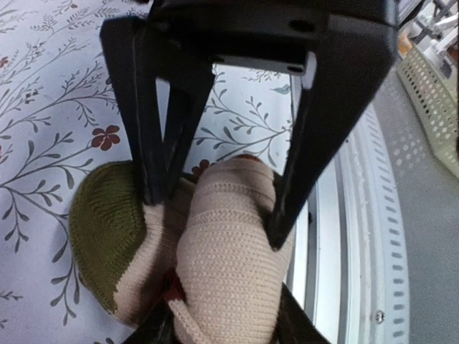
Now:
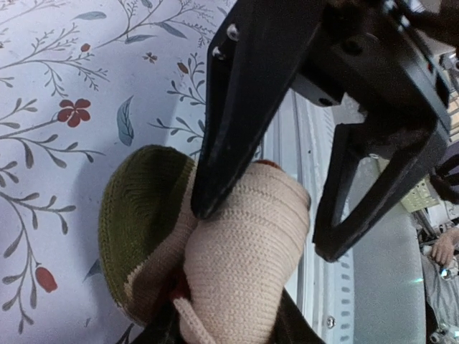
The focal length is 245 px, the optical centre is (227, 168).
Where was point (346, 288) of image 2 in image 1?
[399, 279]
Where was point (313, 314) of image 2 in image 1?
[359, 310]
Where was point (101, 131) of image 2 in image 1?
hidden
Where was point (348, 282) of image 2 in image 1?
[402, 272]
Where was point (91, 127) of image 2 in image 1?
[121, 148]
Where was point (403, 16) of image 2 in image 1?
out of view
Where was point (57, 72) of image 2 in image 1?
[87, 106]
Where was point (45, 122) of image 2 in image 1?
[81, 150]
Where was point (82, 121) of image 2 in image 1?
[113, 144]
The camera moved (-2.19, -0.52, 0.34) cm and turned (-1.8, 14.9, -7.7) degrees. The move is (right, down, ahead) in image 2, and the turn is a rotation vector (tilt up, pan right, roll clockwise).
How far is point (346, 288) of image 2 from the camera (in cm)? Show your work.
Match in image 1: (399, 279)
Lens distortion: too large to triangulate
Depth by eye ≈ 18.2 cm
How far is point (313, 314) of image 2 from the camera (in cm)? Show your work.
Match in image 1: (359, 310)
Lens distortion: too large to triangulate
Depth by eye ≈ 14.7 cm
